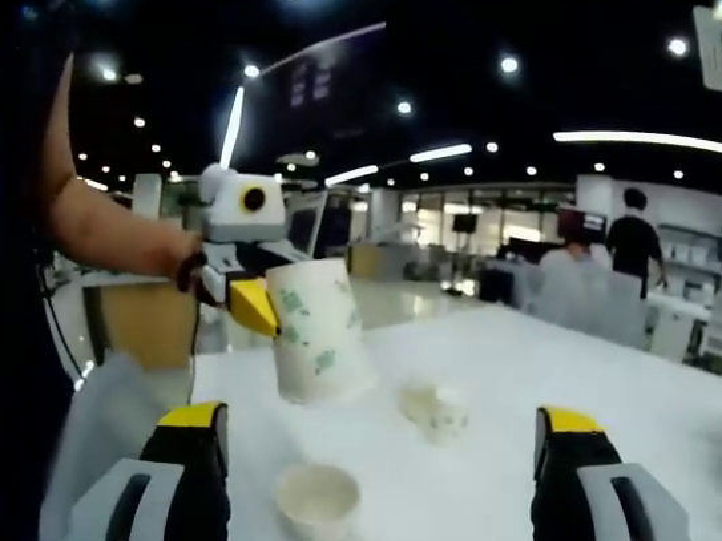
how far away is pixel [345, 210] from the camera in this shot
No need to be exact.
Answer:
245 in from the camera.
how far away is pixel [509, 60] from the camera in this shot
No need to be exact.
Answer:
62 in from the camera.
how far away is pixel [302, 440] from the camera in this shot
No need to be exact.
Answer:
14 in from the camera.
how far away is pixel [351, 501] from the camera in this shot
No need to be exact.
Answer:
7 in from the camera.
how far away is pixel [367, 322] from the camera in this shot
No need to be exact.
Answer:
137 in from the camera.
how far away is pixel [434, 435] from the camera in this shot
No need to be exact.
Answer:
14 in from the camera.
